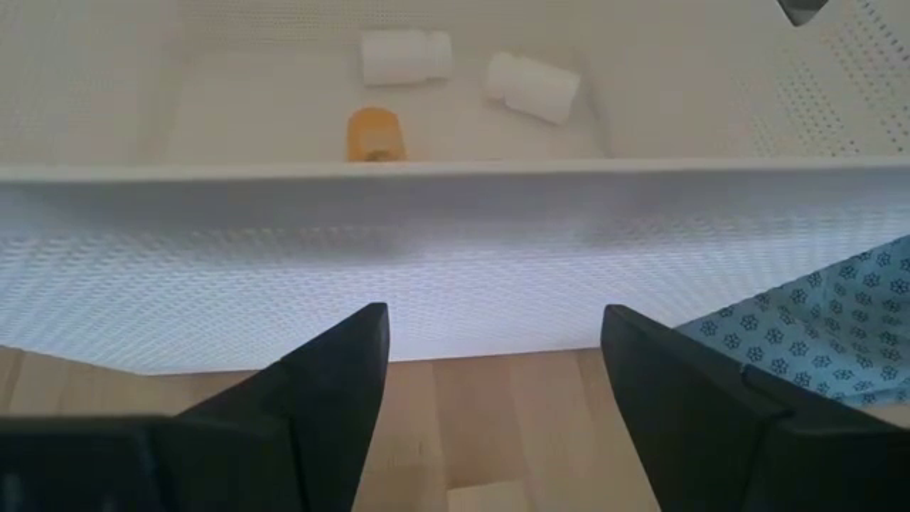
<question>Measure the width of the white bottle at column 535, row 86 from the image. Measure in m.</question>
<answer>0.039 m</answer>
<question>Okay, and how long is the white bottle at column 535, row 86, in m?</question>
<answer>0.070 m</answer>
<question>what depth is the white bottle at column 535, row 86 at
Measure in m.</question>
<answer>0.362 m</answer>
